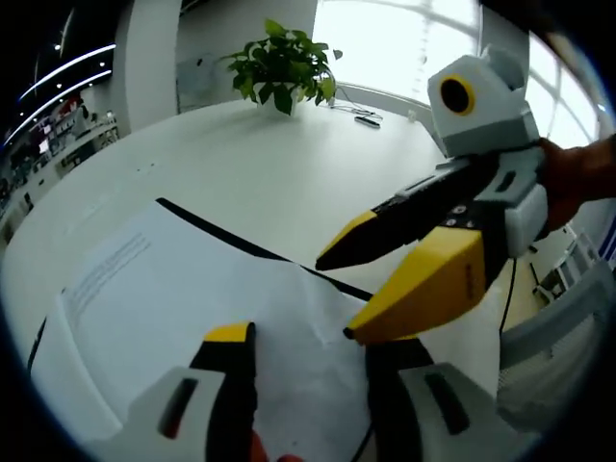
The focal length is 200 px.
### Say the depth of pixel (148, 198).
Around 221 millimetres.

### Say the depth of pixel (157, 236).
Around 165 millimetres.

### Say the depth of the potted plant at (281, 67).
Around 461 millimetres.

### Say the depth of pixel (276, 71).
Around 467 millimetres.

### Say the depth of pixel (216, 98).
Around 2182 millimetres.

